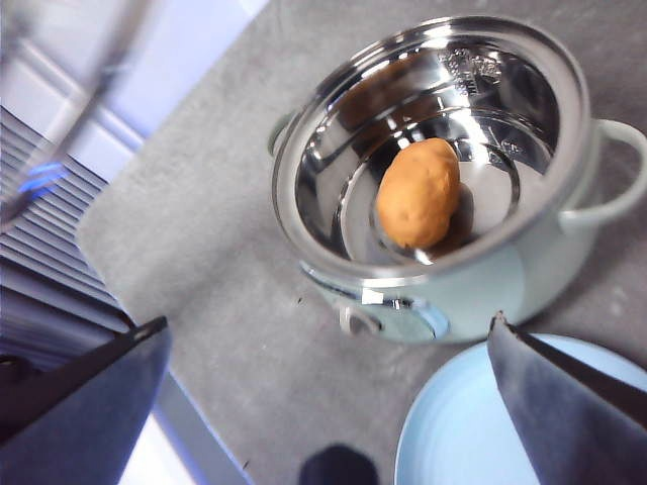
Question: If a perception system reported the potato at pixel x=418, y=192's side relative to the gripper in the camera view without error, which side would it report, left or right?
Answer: right

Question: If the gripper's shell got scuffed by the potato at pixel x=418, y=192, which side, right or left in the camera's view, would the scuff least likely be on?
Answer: left

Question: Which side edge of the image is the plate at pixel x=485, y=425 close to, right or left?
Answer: right

